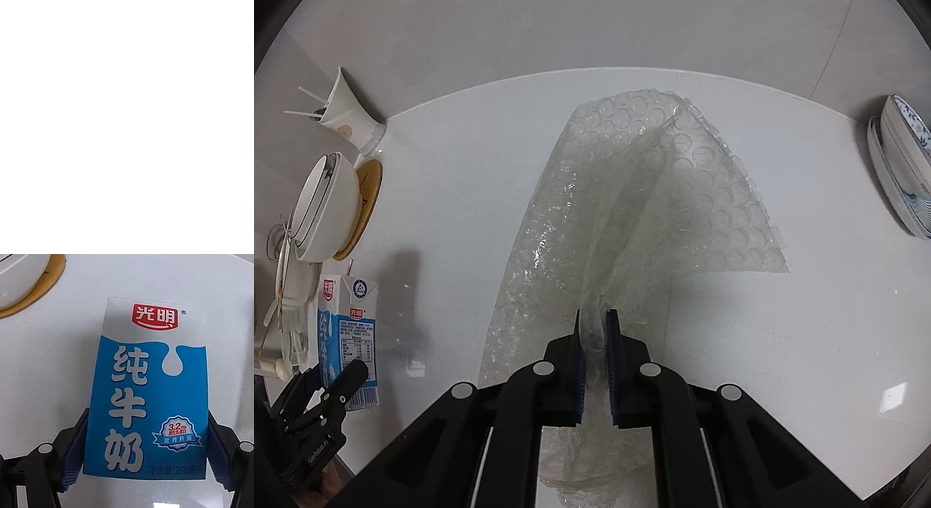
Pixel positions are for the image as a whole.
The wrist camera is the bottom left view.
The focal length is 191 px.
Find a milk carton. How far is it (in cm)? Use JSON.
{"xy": [146, 390], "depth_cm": 9.7}
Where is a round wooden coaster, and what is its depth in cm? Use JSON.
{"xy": [53, 279], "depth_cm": 23.9}
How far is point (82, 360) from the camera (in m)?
0.201
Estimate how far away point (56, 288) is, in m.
0.240
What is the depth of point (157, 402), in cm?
9.5
